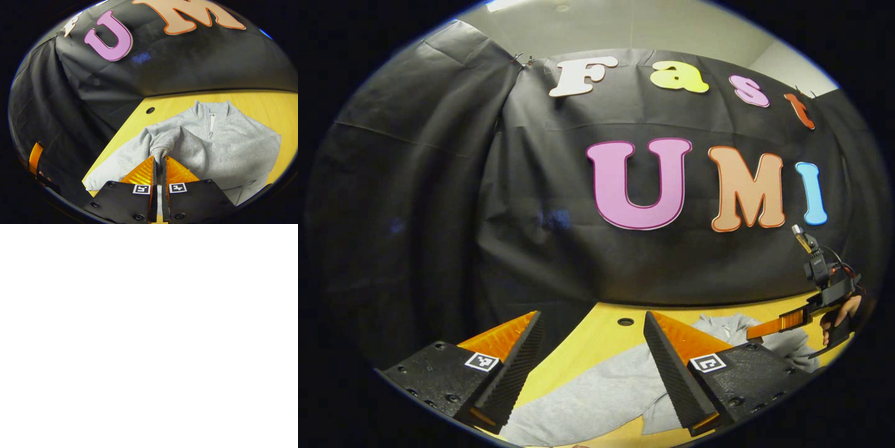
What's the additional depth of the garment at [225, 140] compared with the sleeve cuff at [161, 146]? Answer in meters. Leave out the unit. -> 0.073
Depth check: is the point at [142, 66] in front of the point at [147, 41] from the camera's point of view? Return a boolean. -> False
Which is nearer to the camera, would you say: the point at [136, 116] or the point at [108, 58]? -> point at [108, 58]
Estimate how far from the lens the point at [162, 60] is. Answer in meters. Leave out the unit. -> 0.360
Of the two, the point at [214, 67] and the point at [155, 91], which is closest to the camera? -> point at [214, 67]
